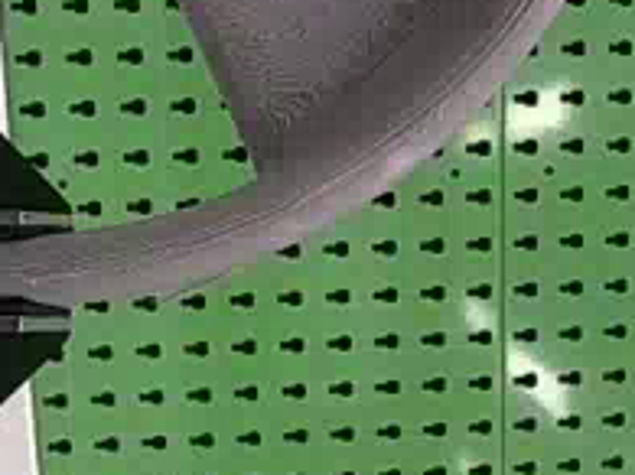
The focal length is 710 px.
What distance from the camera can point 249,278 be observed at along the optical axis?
733 mm

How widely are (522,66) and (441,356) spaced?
31.3cm

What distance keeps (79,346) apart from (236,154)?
0.842ft

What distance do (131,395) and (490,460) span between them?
1.279ft

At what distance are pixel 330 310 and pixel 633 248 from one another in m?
0.33

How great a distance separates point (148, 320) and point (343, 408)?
22.5 cm

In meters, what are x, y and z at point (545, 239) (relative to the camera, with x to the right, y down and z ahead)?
(0.241, 0.002, 0.732)

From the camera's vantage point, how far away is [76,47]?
0.71m

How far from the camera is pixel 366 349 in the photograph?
2.424ft

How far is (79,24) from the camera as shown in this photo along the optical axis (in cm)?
71.2

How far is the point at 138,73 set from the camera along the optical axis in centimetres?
71.6

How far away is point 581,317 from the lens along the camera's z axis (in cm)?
73.7

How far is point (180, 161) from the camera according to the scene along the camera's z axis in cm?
72.3

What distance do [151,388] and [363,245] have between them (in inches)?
10.54

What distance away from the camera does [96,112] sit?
2.358 feet

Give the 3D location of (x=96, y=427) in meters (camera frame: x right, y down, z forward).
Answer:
(-0.233, 0.201, 0.742)

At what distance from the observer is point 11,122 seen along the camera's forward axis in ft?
2.36

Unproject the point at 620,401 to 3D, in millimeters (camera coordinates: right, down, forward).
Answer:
(331, 180, 744)
